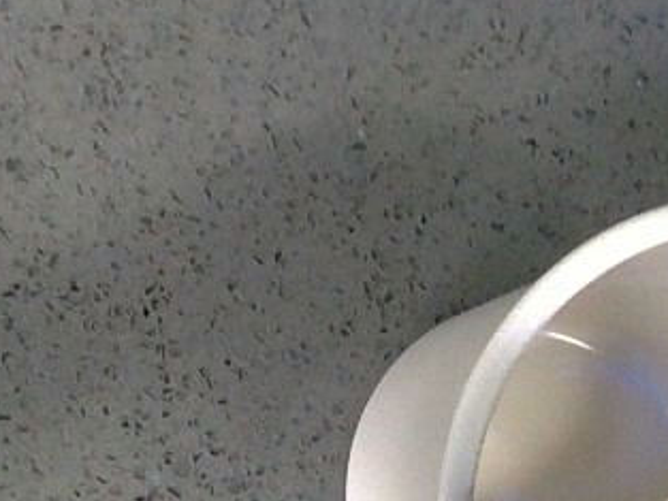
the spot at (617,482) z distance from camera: 0.20 meters.
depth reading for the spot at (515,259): 0.20 meters.
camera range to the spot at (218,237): 0.19 meters.
